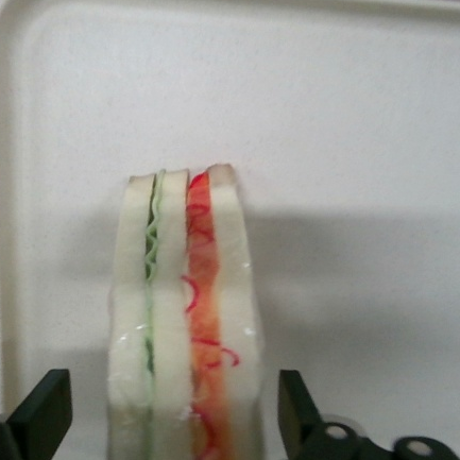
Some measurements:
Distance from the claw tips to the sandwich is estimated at 39 mm.
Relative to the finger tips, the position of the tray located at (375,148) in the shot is higher.
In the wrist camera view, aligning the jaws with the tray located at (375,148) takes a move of 89 mm right and 93 mm up.
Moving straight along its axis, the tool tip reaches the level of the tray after 39 mm.
